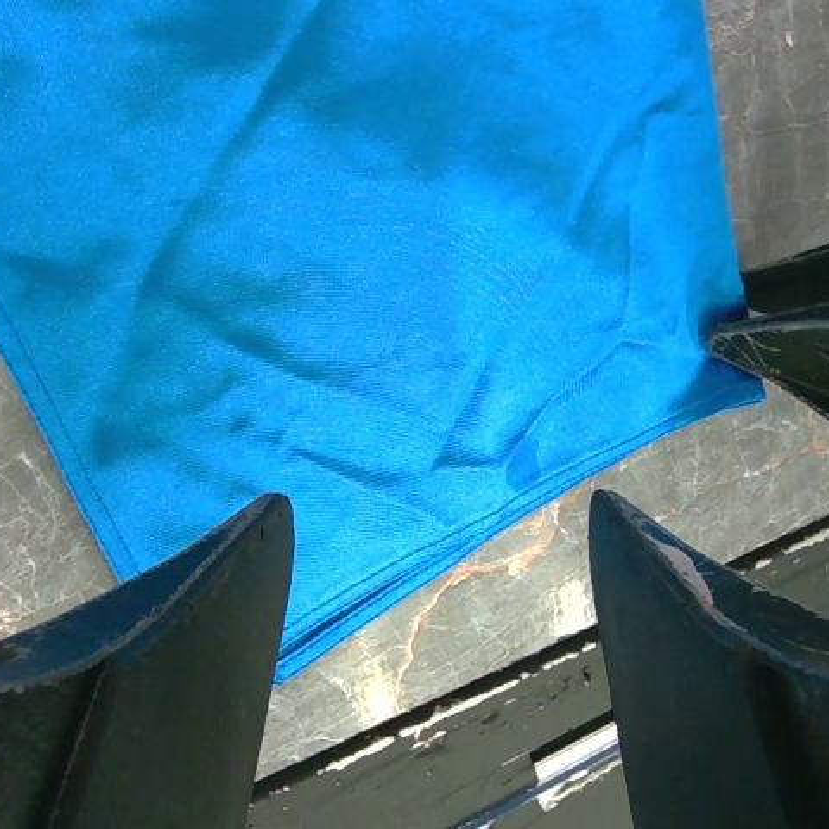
Compared with the jaws, is the bright blue wrinkly cloth napkin near <330, 225> on the left or the right?
[A] right
[B] left
B
5 centimetres forward along the gripper axis — would that still leave it short of the bright blue wrinkly cloth napkin near <330, 225>?
[A] No
[B] Yes
B
